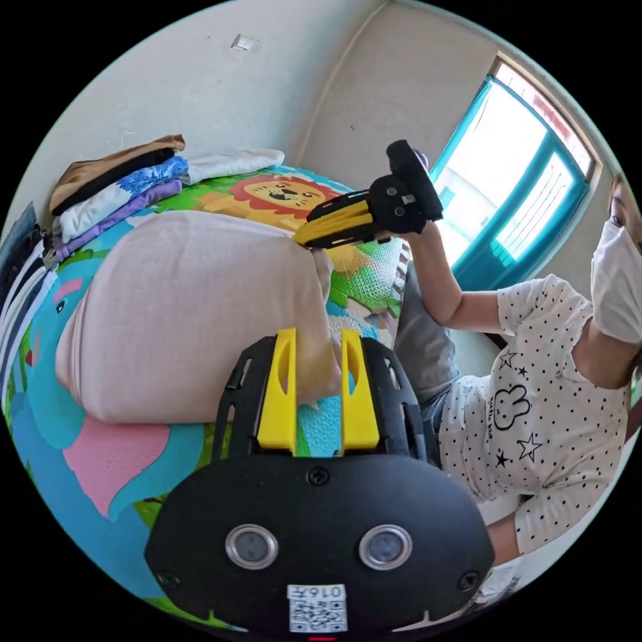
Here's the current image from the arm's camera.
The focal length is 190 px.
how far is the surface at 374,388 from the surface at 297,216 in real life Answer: 42.9cm
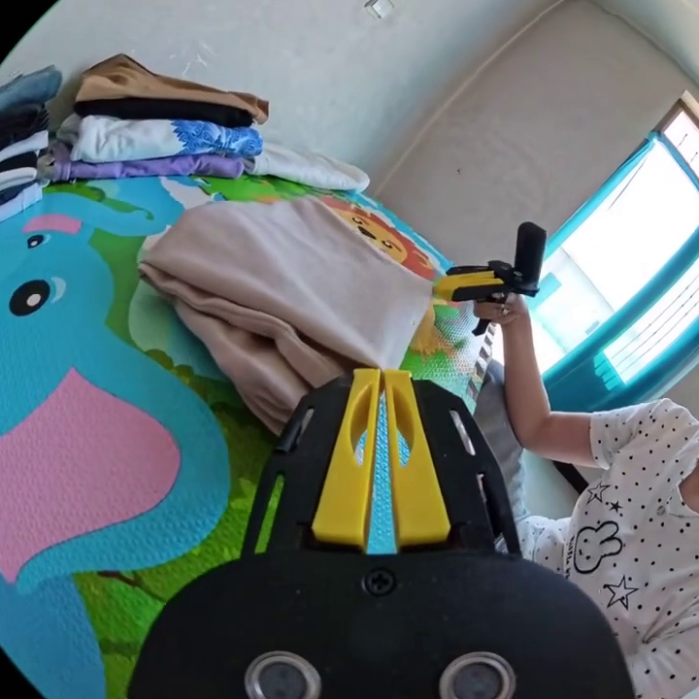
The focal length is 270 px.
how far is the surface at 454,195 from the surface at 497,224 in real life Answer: 34.7cm
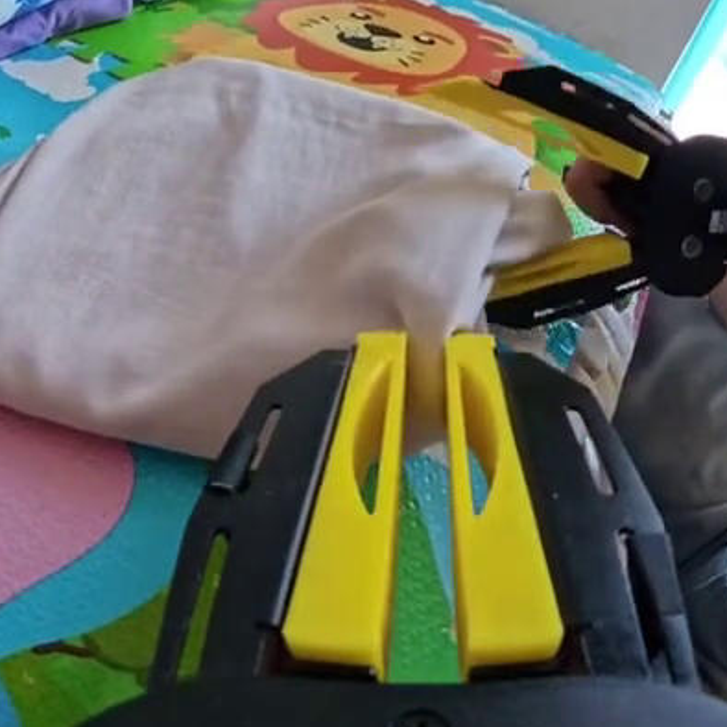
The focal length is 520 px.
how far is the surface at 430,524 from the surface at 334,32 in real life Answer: 56.9cm
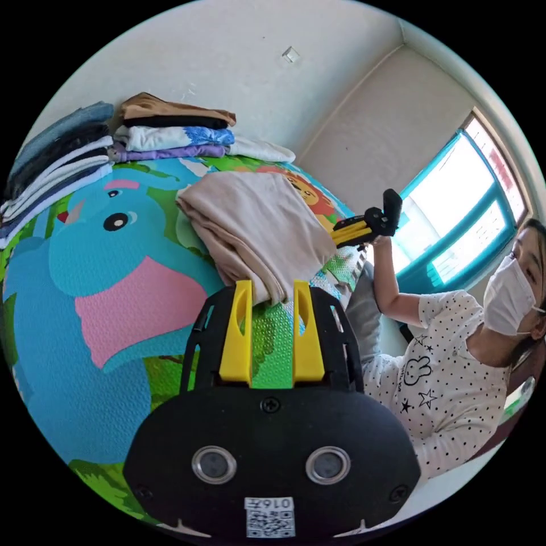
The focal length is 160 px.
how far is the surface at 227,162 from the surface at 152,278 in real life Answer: 50.0cm
